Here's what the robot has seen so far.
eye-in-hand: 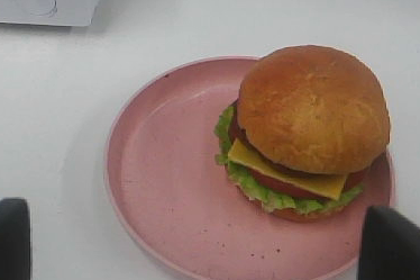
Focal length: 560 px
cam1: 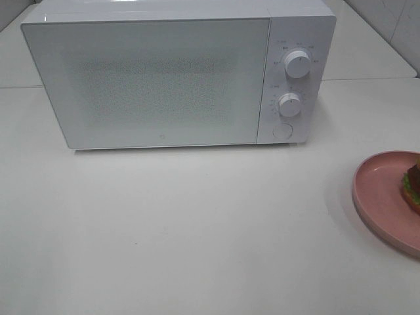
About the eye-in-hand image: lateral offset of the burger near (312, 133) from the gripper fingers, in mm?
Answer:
Right 71 millimetres.
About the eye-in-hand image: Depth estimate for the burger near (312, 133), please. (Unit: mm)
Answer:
Around 338 millimetres.
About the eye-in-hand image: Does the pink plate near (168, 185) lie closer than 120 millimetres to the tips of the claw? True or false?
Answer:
False.
